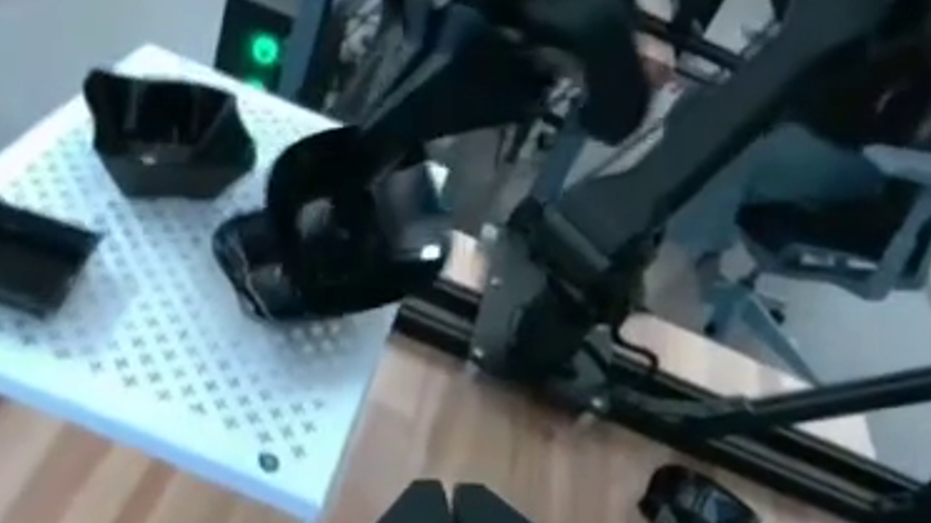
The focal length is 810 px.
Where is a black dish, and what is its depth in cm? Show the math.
Location: (173, 143)
Edges: (94, 133), (252, 138)
Apparent size = √((252 − 94)² + (138 − 133)²) = 158 px
Real size ≈ 8.5 cm
Depth = focal length × real size ÷ apparent size = 810 × 8.5 ÷ 158 = 43.6 cm
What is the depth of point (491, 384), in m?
0.680
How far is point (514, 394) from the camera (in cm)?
67.9
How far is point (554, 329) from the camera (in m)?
0.654
